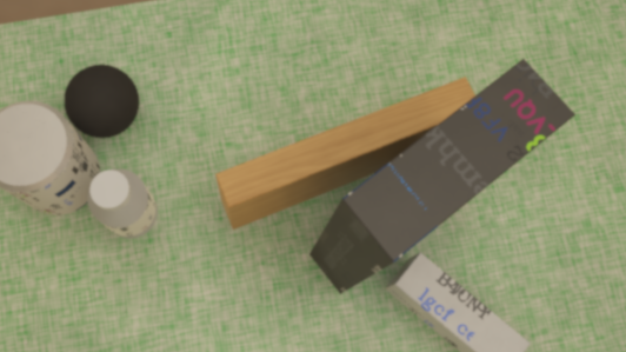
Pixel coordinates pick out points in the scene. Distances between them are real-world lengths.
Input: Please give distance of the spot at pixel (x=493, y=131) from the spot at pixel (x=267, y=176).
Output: Roughly 19.3cm
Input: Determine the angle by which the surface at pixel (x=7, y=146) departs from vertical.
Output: Roughly 90°
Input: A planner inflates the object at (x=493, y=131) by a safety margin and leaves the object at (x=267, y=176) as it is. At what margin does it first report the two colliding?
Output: Roughly 0.9cm
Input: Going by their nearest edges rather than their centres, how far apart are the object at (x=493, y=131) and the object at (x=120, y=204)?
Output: Roughly 14.2cm
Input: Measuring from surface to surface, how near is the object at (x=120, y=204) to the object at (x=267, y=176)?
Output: Roughly 5.9cm
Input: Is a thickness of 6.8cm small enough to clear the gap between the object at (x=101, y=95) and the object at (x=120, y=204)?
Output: No
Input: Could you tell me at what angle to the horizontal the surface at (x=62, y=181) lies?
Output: Roughly 90°
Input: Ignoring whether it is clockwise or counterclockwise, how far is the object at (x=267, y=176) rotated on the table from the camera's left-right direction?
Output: Roughly 23°
